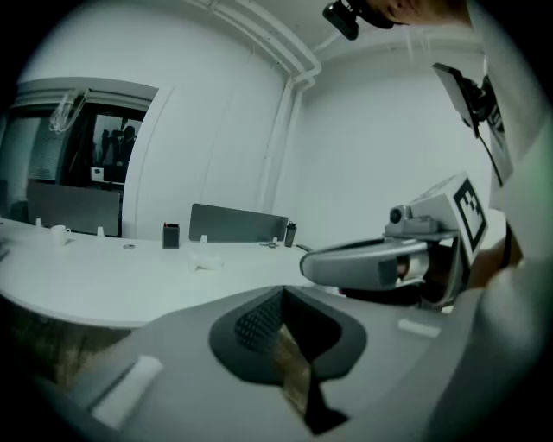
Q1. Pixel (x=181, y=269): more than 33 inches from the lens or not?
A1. no

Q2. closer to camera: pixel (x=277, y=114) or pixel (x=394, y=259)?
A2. Going with pixel (x=394, y=259).

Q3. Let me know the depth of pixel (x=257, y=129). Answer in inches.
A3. I'd estimate 43.1 inches.

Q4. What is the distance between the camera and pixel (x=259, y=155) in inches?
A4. It's roughly 46.5 inches from the lens.

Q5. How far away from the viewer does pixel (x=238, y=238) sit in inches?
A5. Approximately 35.6 inches.

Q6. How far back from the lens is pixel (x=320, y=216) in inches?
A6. Roughly 43.8 inches from the viewpoint.

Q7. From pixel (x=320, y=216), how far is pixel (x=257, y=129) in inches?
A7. My estimate is 40.1 inches.

